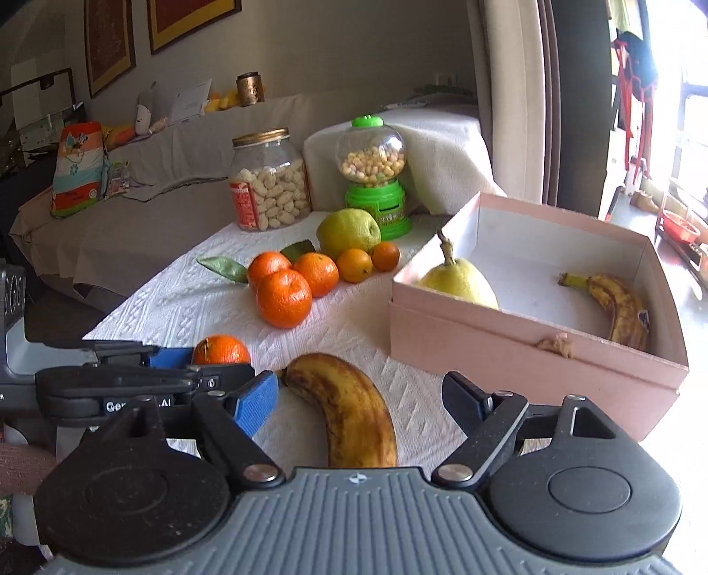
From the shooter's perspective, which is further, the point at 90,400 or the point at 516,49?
the point at 516,49

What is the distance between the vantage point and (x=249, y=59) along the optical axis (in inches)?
45.71

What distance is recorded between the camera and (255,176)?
17.03 inches

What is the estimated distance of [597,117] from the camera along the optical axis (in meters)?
0.633

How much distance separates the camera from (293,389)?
21.1cm

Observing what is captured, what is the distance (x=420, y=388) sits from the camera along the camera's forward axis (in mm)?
216

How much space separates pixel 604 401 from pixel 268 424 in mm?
213

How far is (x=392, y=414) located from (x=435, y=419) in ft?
0.091

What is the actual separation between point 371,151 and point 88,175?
2013 millimetres

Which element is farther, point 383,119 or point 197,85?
point 197,85

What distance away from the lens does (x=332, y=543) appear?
0.040 metres

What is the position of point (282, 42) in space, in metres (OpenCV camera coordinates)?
(-0.326, -1.101, 1.078)

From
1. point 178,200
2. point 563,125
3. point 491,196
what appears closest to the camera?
point 491,196

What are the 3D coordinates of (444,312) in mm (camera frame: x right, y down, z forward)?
(52, 9, 194)

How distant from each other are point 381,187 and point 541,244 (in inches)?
7.66

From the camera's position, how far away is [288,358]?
251 millimetres

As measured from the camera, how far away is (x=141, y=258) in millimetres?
749

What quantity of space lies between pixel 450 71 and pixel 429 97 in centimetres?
36.8

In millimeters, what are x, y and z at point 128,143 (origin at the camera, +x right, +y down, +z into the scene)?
(-1326, -892, 1413)

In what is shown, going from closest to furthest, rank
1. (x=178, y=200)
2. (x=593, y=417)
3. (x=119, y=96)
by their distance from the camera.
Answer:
(x=593, y=417) < (x=178, y=200) < (x=119, y=96)

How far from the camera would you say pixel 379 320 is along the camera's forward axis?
278 mm

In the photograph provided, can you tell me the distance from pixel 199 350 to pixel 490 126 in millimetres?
557

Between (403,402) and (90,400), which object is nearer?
(90,400)
